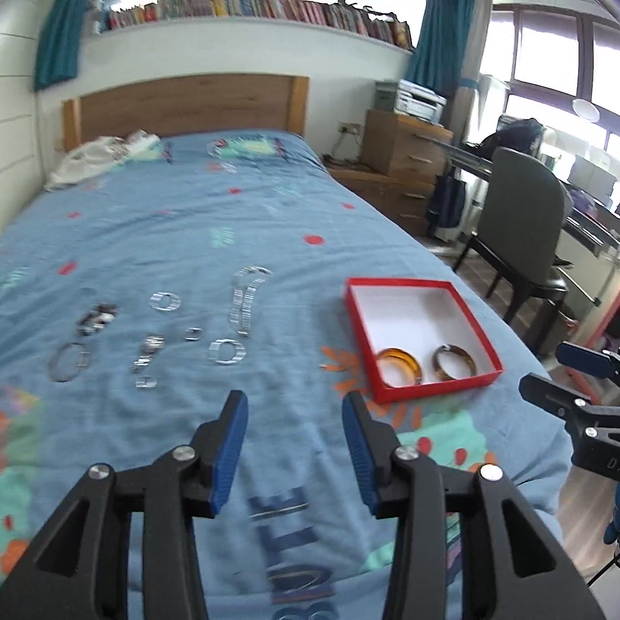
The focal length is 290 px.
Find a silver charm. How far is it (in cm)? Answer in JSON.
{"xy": [216, 345], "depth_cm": 37.5}
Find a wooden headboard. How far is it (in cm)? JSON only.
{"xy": [189, 104], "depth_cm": 128.4}
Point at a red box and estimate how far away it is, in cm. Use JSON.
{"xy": [409, 315], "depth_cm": 46.0}
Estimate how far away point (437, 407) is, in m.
0.336
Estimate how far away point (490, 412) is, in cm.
32.2
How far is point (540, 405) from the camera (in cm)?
13.2
